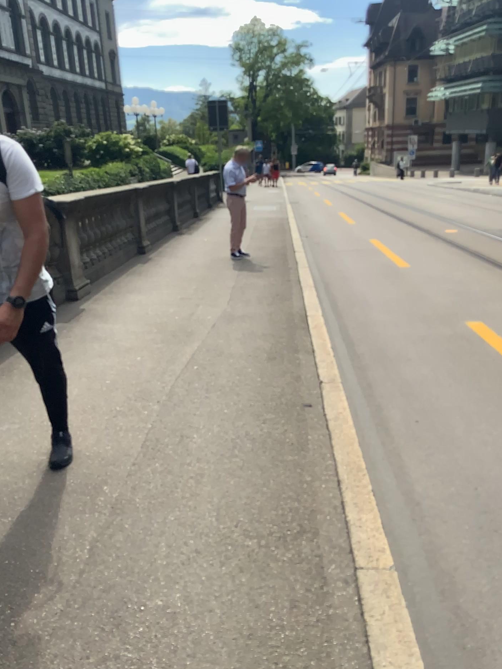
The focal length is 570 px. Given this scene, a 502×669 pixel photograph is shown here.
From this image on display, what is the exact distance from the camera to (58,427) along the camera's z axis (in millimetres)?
2756

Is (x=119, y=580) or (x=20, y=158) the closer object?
(x=119, y=580)

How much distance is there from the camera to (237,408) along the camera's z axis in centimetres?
337

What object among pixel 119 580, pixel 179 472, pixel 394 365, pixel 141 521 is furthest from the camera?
pixel 394 365

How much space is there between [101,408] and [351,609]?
1974mm

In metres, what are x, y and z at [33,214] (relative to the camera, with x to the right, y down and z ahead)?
(-0.88, -0.49, 2.30)

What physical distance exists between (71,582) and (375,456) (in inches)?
64.8

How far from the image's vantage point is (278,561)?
209 cm

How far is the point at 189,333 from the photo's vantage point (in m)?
4.75

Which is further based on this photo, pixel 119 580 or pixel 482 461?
pixel 482 461

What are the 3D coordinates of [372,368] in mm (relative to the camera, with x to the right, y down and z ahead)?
(906, 251, 4227)

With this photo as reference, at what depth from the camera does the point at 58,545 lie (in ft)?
7.18

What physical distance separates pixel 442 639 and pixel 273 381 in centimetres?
207

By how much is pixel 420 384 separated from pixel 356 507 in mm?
1660

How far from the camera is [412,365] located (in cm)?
421

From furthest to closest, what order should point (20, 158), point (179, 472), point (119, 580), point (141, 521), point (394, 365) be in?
point (394, 365) > point (179, 472) > point (141, 521) > point (20, 158) > point (119, 580)

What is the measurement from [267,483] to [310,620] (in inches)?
31.8

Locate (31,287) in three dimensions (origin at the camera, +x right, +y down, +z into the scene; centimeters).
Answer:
(-92, -20, 237)

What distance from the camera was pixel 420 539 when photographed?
234cm

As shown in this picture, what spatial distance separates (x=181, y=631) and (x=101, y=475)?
40.5 inches

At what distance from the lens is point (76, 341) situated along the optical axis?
4.59 metres

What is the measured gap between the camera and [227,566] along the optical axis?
2068 mm

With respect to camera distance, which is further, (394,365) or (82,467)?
(394,365)
